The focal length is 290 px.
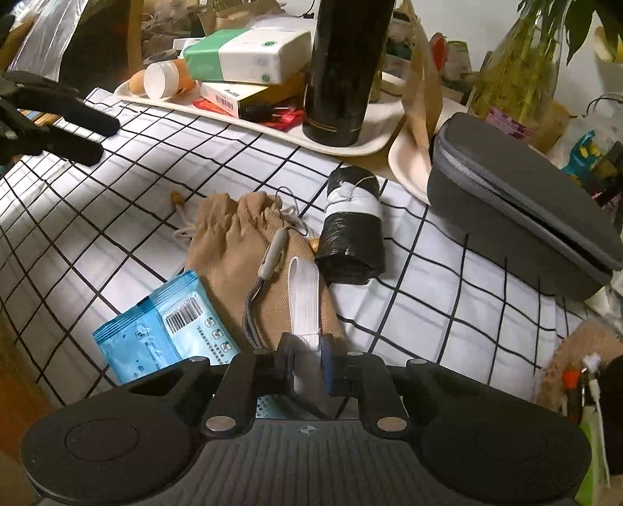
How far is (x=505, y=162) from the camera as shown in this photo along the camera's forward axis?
18.3cm

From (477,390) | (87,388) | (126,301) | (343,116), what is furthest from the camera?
(343,116)

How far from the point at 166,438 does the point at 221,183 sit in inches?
9.11

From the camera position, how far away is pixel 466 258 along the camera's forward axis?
22.4 cm

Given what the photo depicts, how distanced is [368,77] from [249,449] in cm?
28.7

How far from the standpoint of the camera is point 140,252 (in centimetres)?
19.9

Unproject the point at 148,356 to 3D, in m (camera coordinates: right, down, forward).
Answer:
(-0.090, 0.048, 0.144)

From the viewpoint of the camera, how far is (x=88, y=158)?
136mm

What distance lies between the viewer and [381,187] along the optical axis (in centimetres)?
26.0

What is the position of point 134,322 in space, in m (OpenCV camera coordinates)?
(-0.104, 0.030, 0.152)

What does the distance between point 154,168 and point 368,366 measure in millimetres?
271

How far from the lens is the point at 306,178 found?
0.840 feet

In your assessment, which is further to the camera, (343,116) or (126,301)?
(343,116)

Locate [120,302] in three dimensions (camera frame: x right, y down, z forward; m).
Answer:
(-0.132, 0.022, 0.177)

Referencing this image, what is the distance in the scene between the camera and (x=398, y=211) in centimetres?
24.2

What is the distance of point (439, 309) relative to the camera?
196 millimetres

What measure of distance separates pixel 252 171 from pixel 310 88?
0.346 feet

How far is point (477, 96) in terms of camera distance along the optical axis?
0.965 feet

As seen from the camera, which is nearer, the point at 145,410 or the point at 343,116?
the point at 145,410

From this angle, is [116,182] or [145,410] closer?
[145,410]

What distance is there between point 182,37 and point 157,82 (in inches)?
24.33

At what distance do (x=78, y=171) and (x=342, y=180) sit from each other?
0.964ft

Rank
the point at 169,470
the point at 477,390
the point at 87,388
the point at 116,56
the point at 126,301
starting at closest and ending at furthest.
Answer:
1. the point at 169,470
2. the point at 477,390
3. the point at 87,388
4. the point at 126,301
5. the point at 116,56
